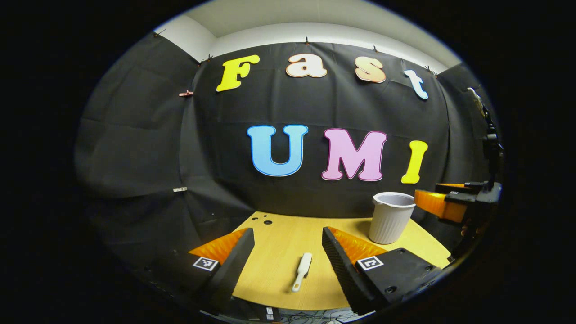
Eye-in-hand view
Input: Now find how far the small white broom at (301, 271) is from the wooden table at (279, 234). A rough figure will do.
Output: about 33 cm
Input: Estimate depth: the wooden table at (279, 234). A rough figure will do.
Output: about 68 cm
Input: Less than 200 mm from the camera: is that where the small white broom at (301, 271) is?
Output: no
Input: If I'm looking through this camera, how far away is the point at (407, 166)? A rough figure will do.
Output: about 65 cm
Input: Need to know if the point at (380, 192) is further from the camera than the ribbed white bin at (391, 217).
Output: yes
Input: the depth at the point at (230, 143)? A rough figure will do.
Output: about 83 cm
